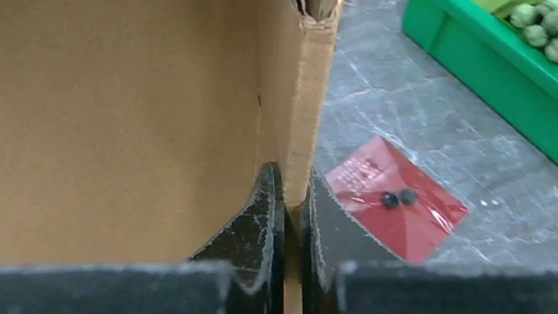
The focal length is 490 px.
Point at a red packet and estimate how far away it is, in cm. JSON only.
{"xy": [380, 187], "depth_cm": 27.7}
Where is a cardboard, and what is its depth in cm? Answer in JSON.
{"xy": [120, 34], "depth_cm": 15.8}
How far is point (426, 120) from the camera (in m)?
0.32
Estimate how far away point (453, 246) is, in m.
0.26
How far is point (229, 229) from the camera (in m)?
0.10
